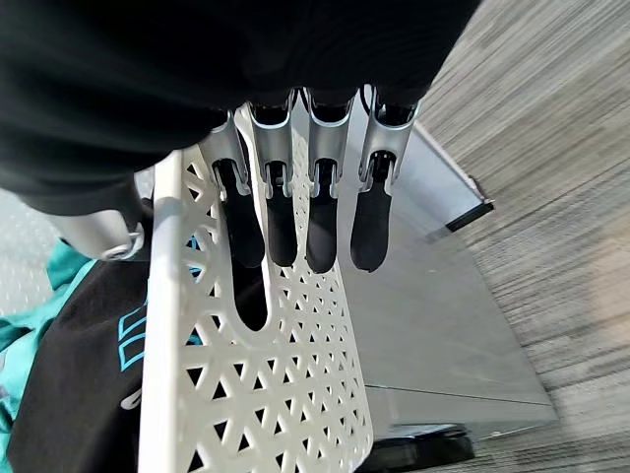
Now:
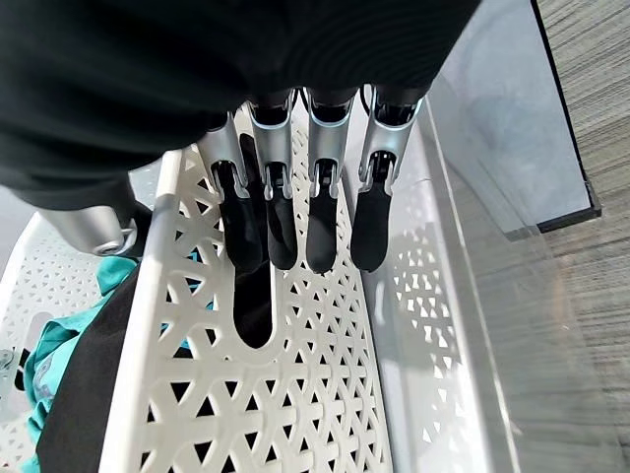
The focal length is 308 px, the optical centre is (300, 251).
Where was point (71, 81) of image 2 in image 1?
on the gripper
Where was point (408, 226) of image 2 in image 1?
hidden
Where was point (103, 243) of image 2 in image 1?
on the gripper
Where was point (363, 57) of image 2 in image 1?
on the gripper
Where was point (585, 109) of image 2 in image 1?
[470, 133]
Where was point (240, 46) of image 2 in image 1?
on the gripper
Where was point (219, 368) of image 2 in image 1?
moved
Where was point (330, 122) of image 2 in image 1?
on the gripper
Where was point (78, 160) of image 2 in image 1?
on the gripper
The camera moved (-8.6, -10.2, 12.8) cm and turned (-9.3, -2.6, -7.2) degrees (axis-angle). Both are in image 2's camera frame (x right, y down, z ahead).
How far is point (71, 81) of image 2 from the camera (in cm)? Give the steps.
Same point in image 1: it moves with the camera, so can't triangulate
Depth: about 4.1 cm
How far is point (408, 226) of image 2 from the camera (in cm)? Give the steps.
Same point in image 1: hidden, so can't triangulate
Depth: about 22.5 cm
